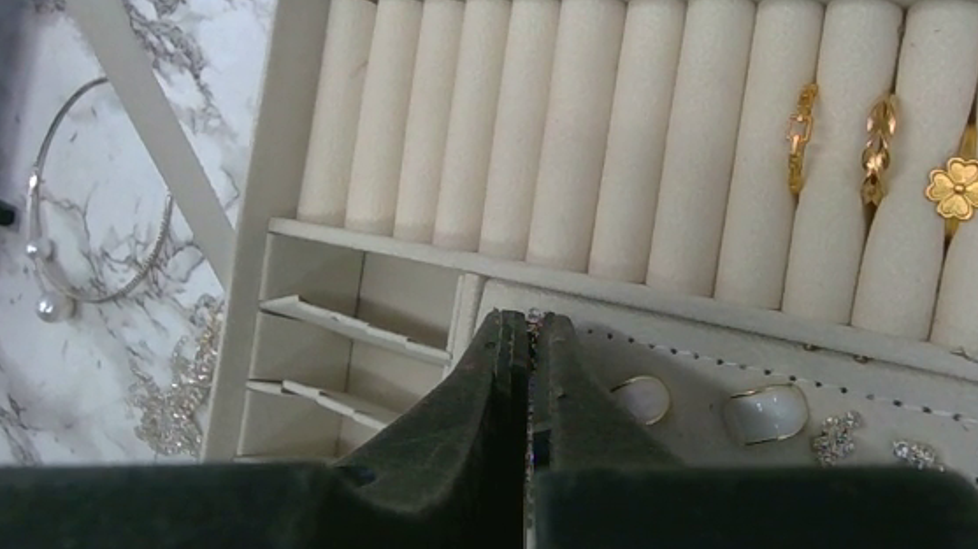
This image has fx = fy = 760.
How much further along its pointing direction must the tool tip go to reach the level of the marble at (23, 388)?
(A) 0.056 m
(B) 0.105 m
B
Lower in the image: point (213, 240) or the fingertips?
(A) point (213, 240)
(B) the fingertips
B
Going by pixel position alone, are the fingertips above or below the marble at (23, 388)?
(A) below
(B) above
B
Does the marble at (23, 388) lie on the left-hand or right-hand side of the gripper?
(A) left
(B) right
A
